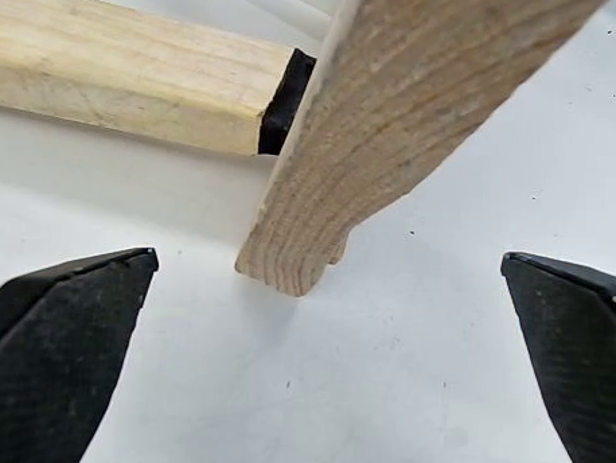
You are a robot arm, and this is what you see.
What's the distance from my viewpoint to point column 424, row 386? Reply in plain English. -> Measured from the camera, point column 424, row 386 is 0.121 meters away.
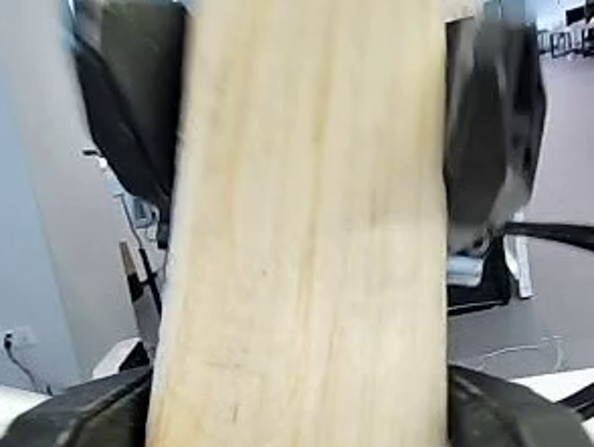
What's the distance from my viewpoint to point column 245, row 296? Reply in plain English. -> Measured from the camera, point column 245, row 296 is 0.086 meters away.
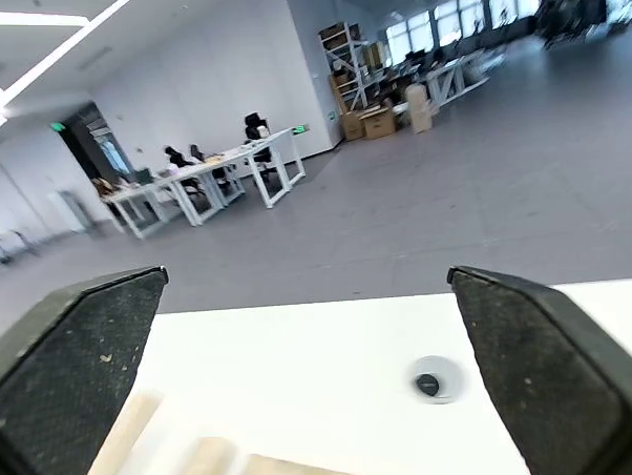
What's the distance from my viewpoint to point column 365, row 370? Reply in plain English. -> Measured from the camera, point column 365, row 370 is 0.353 meters away.
